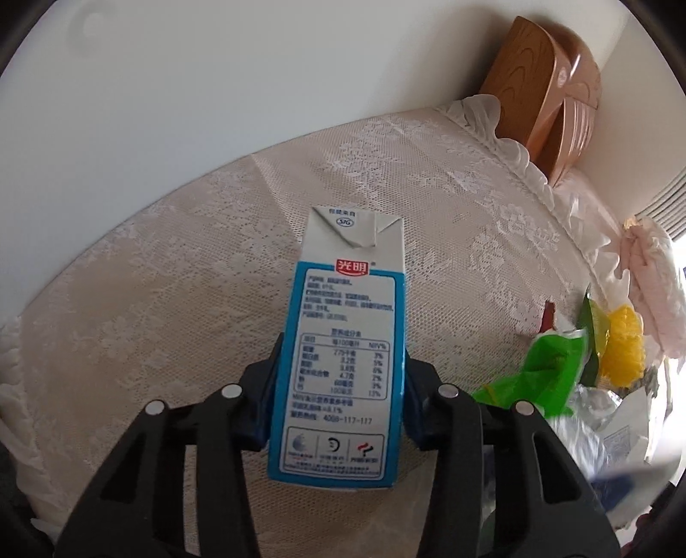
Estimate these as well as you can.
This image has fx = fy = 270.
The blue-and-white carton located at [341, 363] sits 8.0 centimetres from the camera.
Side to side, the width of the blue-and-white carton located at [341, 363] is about 3.9 centimetres.
